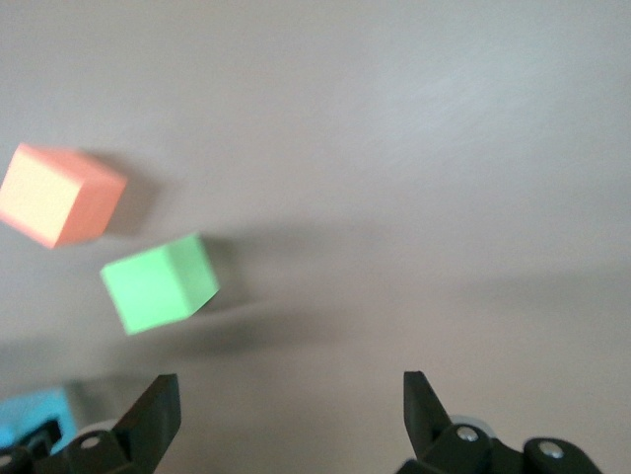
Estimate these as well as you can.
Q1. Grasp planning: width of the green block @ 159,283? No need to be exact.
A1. approximately 6cm

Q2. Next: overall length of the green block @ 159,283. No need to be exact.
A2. approximately 9cm

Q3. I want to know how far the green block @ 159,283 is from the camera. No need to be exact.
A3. approximately 30cm

